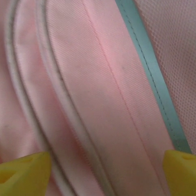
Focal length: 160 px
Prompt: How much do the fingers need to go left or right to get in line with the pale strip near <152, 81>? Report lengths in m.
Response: Around 0.029 m to the right.

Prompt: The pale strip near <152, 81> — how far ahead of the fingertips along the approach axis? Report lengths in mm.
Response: It's 25 mm.

